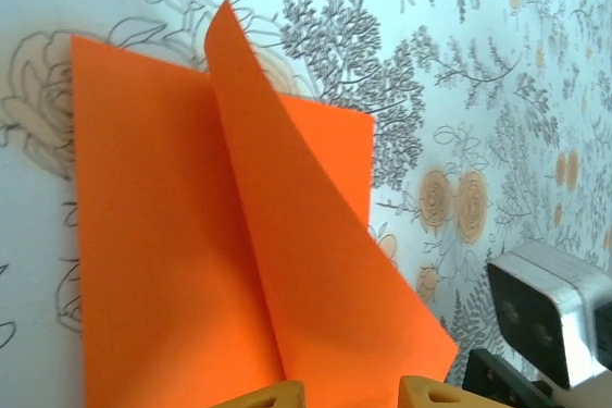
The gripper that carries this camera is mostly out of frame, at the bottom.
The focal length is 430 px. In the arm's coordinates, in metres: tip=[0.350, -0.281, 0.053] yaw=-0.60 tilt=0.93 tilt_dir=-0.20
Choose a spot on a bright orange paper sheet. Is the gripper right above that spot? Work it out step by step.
Bright orange paper sheet: pixel (228, 269)
Going straight down, the gripper lands at: (240, 355)
Error right in the image ~ -0.002 m
Error up in the image ~ 0.024 m
Image right, in the arm's axes = (cos(yaw), sin(yaw)) = (cos(-0.60), sin(-0.60)) = (0.825, -0.565)
Image up, in the arm's axes = (-sin(yaw), cos(yaw)) = (0.565, 0.825)
Move = error right * image right + error up * image up = -0.002 * (0.825, -0.565) + 0.024 * (0.565, 0.825) = (0.012, 0.021) m
Goal = tip + move = (0.350, -0.281) + (0.012, 0.021) = (0.362, -0.260) m
Distance to move = sqrt(0.012**2 + 0.021**2) = 0.024 m
Lined up (within 0.02 m)? 0.024 >= 0.02, so no
